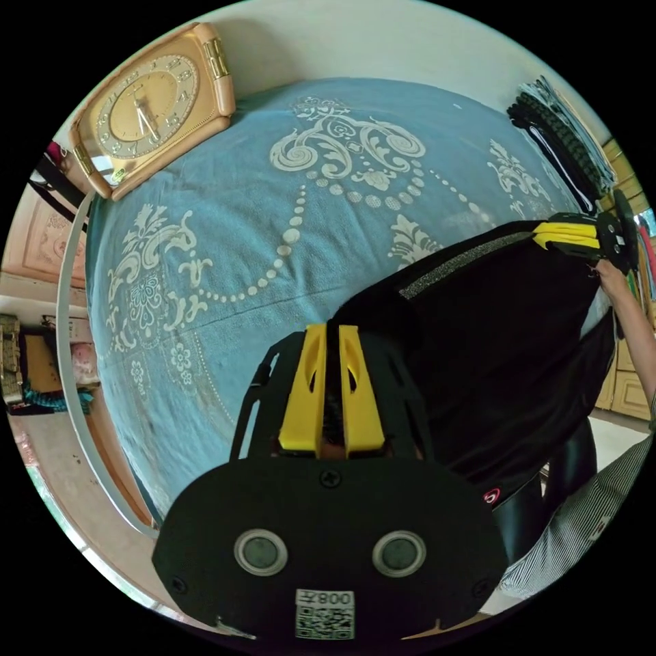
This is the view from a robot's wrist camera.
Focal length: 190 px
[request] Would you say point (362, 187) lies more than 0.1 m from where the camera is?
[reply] Yes.
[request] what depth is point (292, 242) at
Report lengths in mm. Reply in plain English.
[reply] In camera coordinates, point (292, 242) has a depth of 229 mm.
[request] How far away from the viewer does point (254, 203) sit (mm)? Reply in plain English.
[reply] In this image, the depth of point (254, 203) is roughly 231 mm.
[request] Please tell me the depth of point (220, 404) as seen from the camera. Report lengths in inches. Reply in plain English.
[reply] The camera is separated from point (220, 404) by 9.0 in.
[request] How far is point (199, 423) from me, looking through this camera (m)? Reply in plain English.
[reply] The estimated depth of point (199, 423) from the camera is 0.229 m.
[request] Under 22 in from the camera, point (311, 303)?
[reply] Yes.
